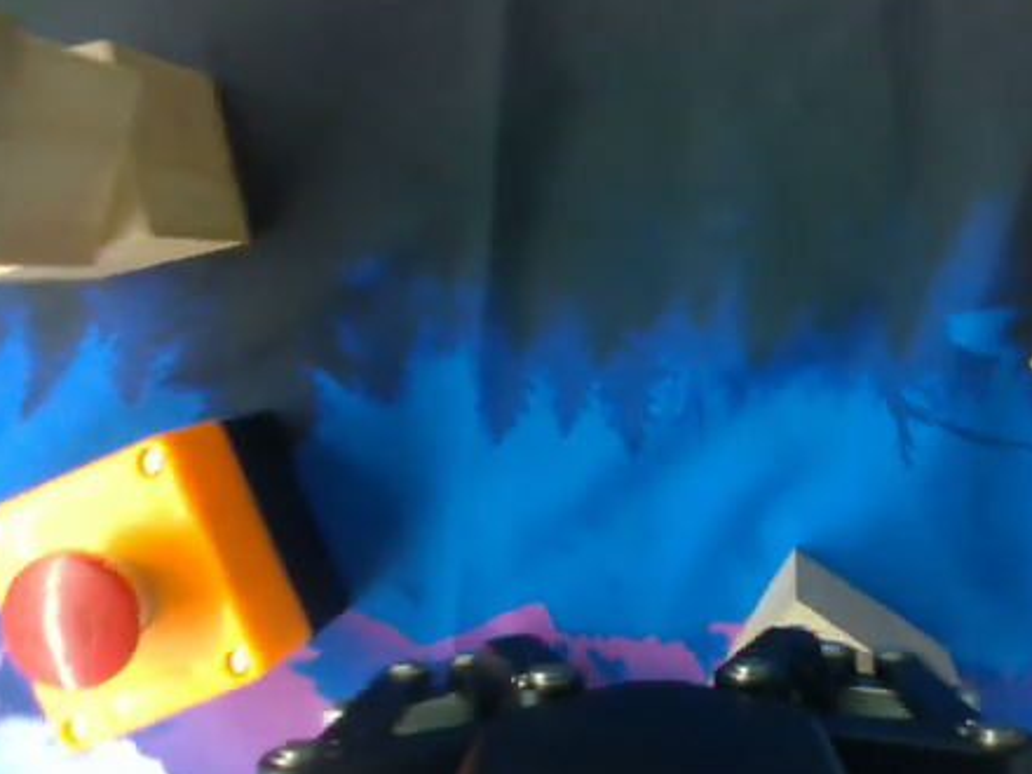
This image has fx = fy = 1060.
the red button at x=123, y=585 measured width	4.0 centimeters.
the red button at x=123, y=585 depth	29.3 centimeters.
